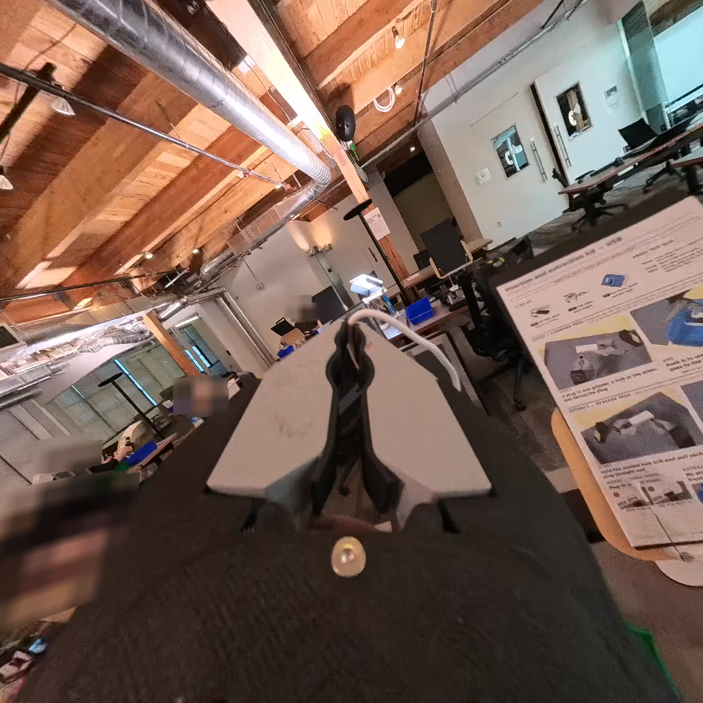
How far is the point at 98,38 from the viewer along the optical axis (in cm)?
190.0

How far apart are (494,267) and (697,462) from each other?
145.6cm

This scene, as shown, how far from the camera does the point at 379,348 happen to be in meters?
0.11

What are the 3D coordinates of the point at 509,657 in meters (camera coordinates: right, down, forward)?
(0.021, 0.041, 0.040)

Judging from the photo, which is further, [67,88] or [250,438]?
[67,88]

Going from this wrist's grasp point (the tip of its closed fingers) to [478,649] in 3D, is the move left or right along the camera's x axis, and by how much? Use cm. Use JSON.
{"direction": "right", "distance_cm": 1.8}

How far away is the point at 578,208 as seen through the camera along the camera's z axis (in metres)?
4.30

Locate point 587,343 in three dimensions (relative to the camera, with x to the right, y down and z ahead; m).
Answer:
(0.371, -0.013, 0.463)

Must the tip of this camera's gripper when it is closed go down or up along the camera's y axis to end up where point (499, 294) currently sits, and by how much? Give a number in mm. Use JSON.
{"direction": "up", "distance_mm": 89}

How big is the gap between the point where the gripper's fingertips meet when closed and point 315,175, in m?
4.68

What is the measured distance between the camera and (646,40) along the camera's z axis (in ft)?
15.08

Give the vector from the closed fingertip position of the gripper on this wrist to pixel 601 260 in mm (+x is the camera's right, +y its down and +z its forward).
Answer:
(404, -132, 324)

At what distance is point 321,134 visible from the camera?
334.8 centimetres

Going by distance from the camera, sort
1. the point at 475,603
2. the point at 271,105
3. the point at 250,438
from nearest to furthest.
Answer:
1. the point at 475,603
2. the point at 250,438
3. the point at 271,105

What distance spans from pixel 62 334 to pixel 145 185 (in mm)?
2300

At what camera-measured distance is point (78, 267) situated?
4.39m

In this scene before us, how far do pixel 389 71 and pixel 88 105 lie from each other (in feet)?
12.96

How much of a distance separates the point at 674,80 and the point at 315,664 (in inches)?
312.26

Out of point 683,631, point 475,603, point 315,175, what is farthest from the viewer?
point 315,175

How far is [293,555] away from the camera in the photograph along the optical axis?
0.163 ft

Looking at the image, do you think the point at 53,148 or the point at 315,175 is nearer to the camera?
the point at 53,148

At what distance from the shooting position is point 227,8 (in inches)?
58.92

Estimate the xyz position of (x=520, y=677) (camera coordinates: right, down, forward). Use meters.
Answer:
(0.022, 0.042, 0.038)

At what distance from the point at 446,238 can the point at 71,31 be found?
286.3 cm

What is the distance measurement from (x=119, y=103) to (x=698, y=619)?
388.6 centimetres

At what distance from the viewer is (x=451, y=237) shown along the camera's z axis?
2.69m

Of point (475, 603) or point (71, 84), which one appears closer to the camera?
point (475, 603)
